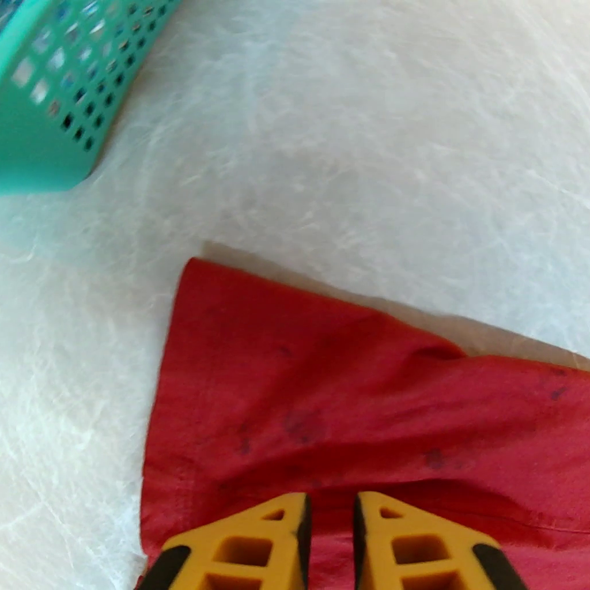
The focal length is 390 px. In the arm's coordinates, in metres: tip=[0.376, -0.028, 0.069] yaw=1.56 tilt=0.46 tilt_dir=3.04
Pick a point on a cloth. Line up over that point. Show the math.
Cloth: at (287, 390)
Going straight down, the gripper lands at: (294, 423)
Gap right in the image: about -0.003 m
Gap up in the image: about 0.013 m
Image right, in the arm's axes = (cos(yaw), sin(yaw)) = (cos(1.56), sin(1.56)) = (0.011, 1.000)
Image up, in the arm's axes = (-sin(yaw), cos(yaw)) = (-1.000, 0.011)
Move = gap right * image right + gap up * image up = -0.003 * (0.011, 1.000) + 0.013 * (-1.000, 0.011) = (-0.013, -0.003) m
Target = tip + move = (0.376, -0.028) + (-0.013, -0.003) = (0.363, -0.031) m
Length of the move = sqrt((-0.013)^2 + (-0.003)^2) = 0.013 m
Lined up to begin with (within 0.02 m)? 0.013 < 0.02, so yes
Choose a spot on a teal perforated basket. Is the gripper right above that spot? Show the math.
Teal perforated basket: at (36, 115)
Going straight down, the gripper lands at: (294, 423)
Gap right in the image: about -0.081 m
Gap up in the image: about 0.103 m
Image right, in the arm's axes = (cos(yaw), sin(yaw)) = (cos(1.56), sin(1.56)) = (0.011, 1.000)
Image up, in the arm's axes = (-sin(yaw), cos(yaw)) = (-1.000, 0.011)
Move = gap right * image right + gap up * image up = -0.081 * (0.011, 1.000) + 0.103 * (-1.000, 0.011) = (-0.104, -0.080) m
Target = tip + move = (0.376, -0.028) + (-0.104, -0.080) = (0.272, -0.108) m
Length of the move = sqrt((-0.104)^2 + (-0.080)^2) = 0.131 m
Lined up (within 0.02 m)? 0.131 >= 0.02, so no
